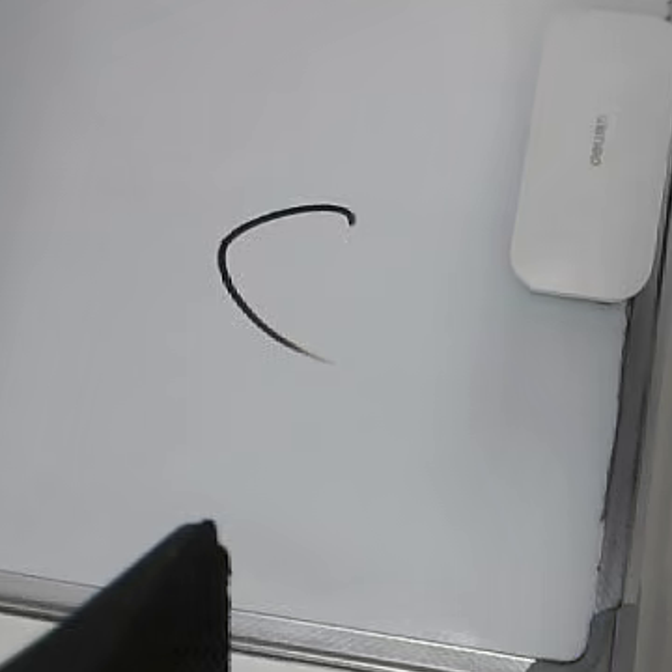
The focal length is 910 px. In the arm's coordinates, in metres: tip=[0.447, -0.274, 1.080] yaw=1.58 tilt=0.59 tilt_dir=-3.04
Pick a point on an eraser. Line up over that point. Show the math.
Eraser: at (596, 152)
Going straight down, the gripper lands at: (493, 545)
Offset right in the image ≈ 0.050 m
Offset up in the image ≈ 0.182 m
Image right, in the arm's axes = (cos(yaw), sin(yaw)) = (cos(1.58), sin(1.58)) = (-0.009, 1.000)
Image up, in the arm's axes = (-sin(yaw), cos(yaw)) = (-1.000, -0.009)
Move = offset right * image right + offset up * image up = 0.050 * (-0.009, 1.000) + 0.182 * (-1.000, -0.009) = (-0.182, 0.048) m
Target = tip + move = (0.447, -0.274) + (-0.182, 0.048) = (0.265, -0.226) m
Length of the move = sqrt((-0.182)^2 + 0.048^2) = 0.188 m
Lined up already (within 0.02 m)? 0.188 >= 0.02, so no
